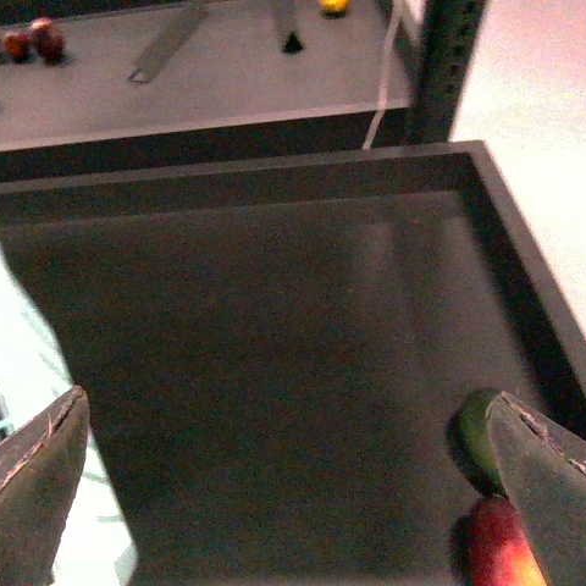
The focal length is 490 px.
How far does the arm still need to advance before the fingertips are even with the green fruit @ (474, 441)?
1) 56.0 cm
2) 26.0 cm
2)
need to line the fingers up with the green fruit @ (474, 441), which way, left or right?
1) right
2) left
1)
